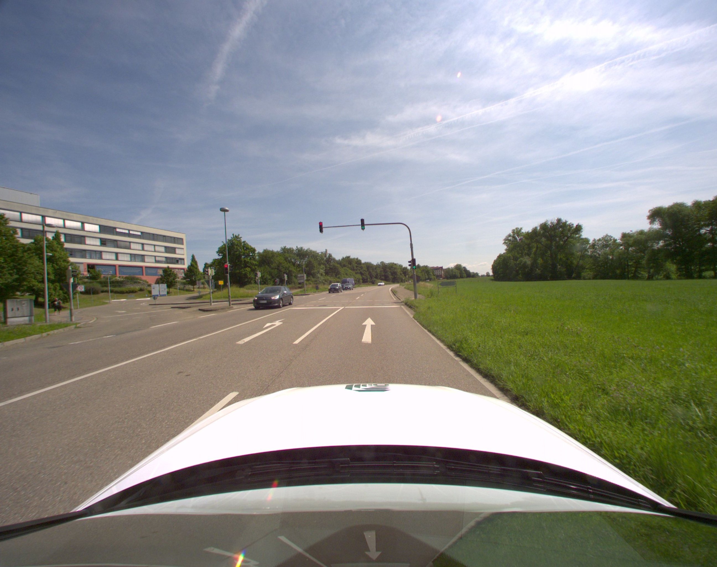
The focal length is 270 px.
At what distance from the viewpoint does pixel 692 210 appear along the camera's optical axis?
6101 centimetres

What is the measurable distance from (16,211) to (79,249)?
1424 centimetres

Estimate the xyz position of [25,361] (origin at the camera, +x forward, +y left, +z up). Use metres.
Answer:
(5.90, 7.45, -1.73)

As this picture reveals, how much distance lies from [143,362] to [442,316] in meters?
8.24

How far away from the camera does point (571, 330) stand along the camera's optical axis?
6.27 m

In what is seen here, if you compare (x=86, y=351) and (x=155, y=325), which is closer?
(x=86, y=351)

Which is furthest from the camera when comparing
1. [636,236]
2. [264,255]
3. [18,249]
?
[636,236]

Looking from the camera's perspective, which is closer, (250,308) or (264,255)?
(250,308)

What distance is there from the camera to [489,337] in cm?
553

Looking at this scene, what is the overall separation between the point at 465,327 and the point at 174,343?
25.2ft

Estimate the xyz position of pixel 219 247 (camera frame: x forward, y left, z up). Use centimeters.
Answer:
(6168, 3309, 770)

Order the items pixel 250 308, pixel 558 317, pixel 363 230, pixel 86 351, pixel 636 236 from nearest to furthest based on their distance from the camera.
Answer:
1. pixel 86 351
2. pixel 558 317
3. pixel 250 308
4. pixel 363 230
5. pixel 636 236

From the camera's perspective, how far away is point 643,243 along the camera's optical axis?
70791mm

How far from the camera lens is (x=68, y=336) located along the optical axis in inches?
377

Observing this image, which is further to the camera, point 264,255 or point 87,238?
point 87,238

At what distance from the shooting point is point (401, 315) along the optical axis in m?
12.2

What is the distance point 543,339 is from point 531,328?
1062 mm

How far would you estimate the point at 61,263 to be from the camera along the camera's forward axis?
40067 mm

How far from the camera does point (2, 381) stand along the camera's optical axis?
4.56 metres

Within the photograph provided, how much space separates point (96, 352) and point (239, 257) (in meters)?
56.8

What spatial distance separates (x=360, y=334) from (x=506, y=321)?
13.0 feet

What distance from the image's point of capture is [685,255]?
63772 mm

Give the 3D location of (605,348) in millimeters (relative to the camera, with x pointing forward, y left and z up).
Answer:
(4190, -3776, -1028)
